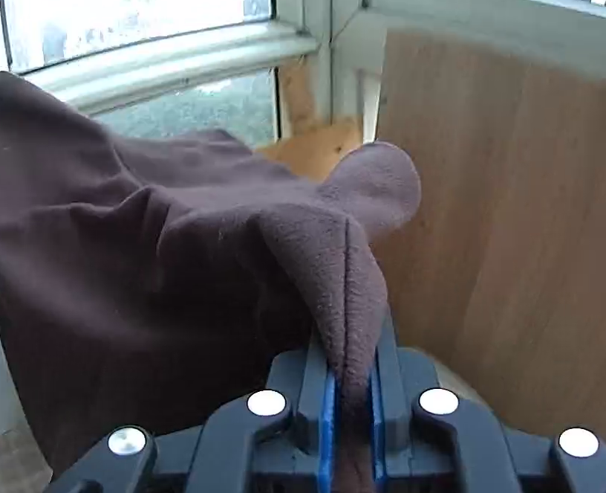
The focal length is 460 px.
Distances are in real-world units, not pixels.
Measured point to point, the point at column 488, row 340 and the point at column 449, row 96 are 26 centimetres apart.
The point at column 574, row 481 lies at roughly 5 centimetres from the camera.
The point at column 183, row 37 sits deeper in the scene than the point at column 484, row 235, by 7 centimetres.
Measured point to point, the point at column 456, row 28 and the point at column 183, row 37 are 32 centimetres apart.
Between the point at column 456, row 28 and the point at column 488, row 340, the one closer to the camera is the point at column 456, row 28.
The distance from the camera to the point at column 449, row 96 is 41 centimetres.
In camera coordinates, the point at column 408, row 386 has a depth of 9 centimetres.
